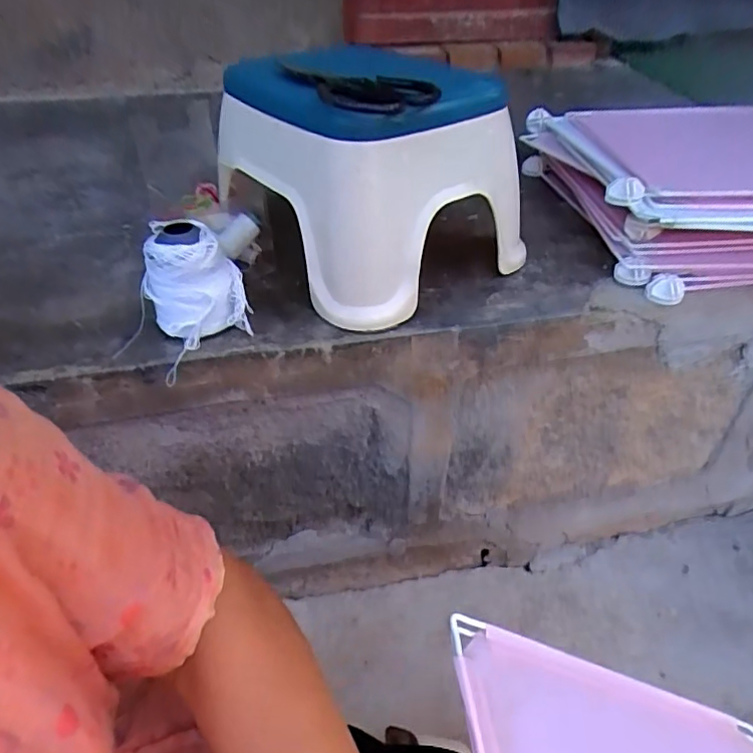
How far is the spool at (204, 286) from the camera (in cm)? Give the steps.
Endpoints: (195, 220), (195, 349)
Actual size ≈ 11.9 cm
Size in pixels = 349 - 220 = 129 px
Focal length ≈ 570 px
Distance from the camera = focal length * actual size / size in pixels = 570 * 11.9 / 129 = 52.6 cm
